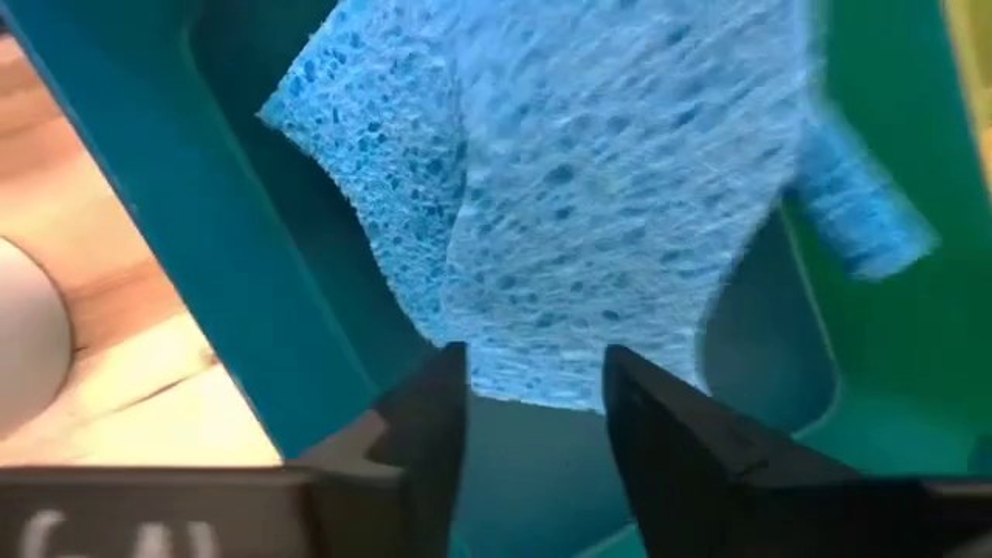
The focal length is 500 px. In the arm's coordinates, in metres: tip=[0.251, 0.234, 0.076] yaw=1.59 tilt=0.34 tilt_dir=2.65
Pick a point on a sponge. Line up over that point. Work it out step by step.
Sponge: at (603, 202)
Spot straight below the gripper: (524, 352)
Error right in the image: about 0.014 m
Error up in the image: about 0.037 m
Image right, in the arm's axes = (cos(yaw), sin(yaw)) = (cos(1.59), sin(1.59)) = (-0.019, 1.000)
Image up, in the arm's axes = (-sin(yaw), cos(yaw)) = (-1.000, -0.019)
Move = error right * image right + error up * image up = 0.014 * (-0.019, 1.000) + 0.037 * (-1.000, -0.019) = (-0.037, 0.013) m
New position = tip + move = (0.251, 0.234) + (-0.037, 0.013) = (0.214, 0.247) m
Length of the move = sqrt((-0.037)^2 + 0.013^2) = 0.039 m
Already lined up (within 0.02 m)? 0.039 >= 0.02, so no
